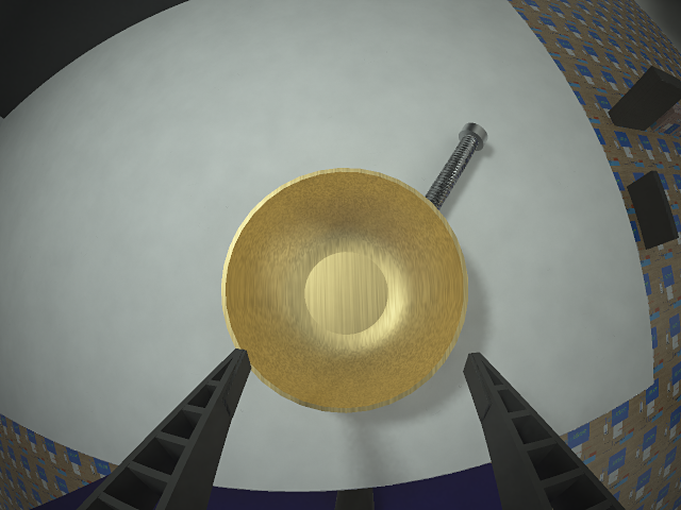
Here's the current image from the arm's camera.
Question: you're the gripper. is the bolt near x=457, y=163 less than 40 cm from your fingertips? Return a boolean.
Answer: True

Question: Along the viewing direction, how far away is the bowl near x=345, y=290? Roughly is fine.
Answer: 22 cm.

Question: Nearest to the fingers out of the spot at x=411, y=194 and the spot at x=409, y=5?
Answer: The spot at x=411, y=194.

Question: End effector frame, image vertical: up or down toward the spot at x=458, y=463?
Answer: Down.

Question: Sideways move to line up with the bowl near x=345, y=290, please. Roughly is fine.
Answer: 1 cm left.

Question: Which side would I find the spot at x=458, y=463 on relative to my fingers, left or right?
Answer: Right.

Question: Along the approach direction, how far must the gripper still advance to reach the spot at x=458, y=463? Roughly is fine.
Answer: 1 cm.

